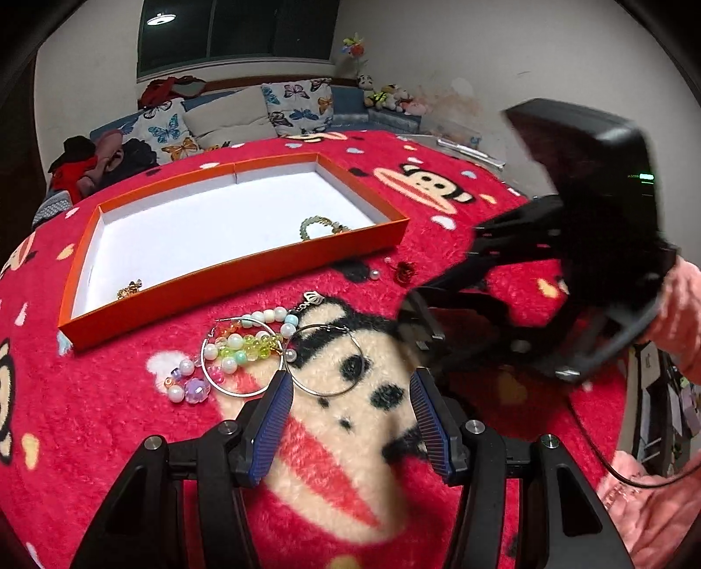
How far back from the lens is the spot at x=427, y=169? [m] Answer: 0.432 metres
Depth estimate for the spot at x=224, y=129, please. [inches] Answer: 50.7 inches
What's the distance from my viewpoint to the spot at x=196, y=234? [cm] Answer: 21.8 centimetres
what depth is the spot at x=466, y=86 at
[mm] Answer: 1408 millimetres
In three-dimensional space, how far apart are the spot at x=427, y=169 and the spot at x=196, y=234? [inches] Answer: 15.7 inches
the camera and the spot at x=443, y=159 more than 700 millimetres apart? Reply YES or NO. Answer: NO
